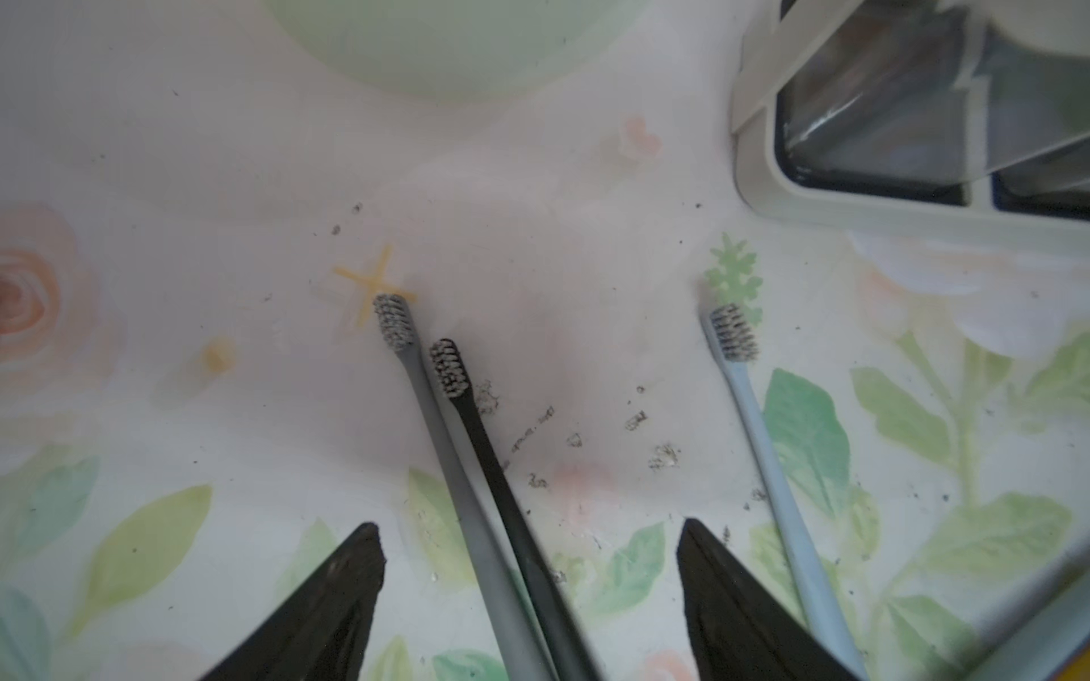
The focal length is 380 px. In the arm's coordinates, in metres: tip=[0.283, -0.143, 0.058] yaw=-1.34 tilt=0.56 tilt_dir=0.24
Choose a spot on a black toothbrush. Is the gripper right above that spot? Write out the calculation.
Black toothbrush: pixel (489, 455)
Going straight down, the gripper lands at: (534, 486)
Offset right in the image ~ -0.017 m
Offset up in the image ~ 0.011 m
Image right, in the arm's axes = (cos(yaw), sin(yaw)) = (cos(-1.34), sin(-1.34)) = (0.229, -0.973)
Image up, in the arm's axes = (-sin(yaw), cos(yaw)) = (0.973, 0.229)
Move = offset right * image right + offset up * image up = -0.017 * (0.229, -0.973) + 0.011 * (0.973, 0.229) = (0.007, 0.019) m
Target = tip + move = (0.283, -0.143) + (0.007, 0.019) = (0.290, -0.124) m
Distance to move = sqrt(0.007**2 + 0.019**2) = 0.02025 m
Lined up (within 0.02 m)? 0.02025 >= 0.02, so no
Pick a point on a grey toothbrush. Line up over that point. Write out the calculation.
Grey toothbrush: pixel (449, 461)
Going straight down, the gripper lands at: (534, 486)
Offset right in the image ~ -0.032 m
Offset up in the image ~ 0.009 m
Image right, in the arm's axes = (cos(yaw), sin(yaw)) = (cos(-1.34), sin(-1.34)) = (0.229, -0.973)
Image up, in the arm's axes = (-sin(yaw), cos(yaw)) = (0.973, 0.229)
Move = offset right * image right + offset up * image up = -0.032 * (0.229, -0.973) + 0.009 * (0.973, 0.229) = (0.001, 0.033) m
Target = tip + move = (0.283, -0.143) + (0.001, 0.033) = (0.284, -0.110) m
Distance to move = sqrt(0.001**2 + 0.033**2) = 0.033 m
Lined up to begin with (within 0.02 m)? 0.033 >= 0.02, so no
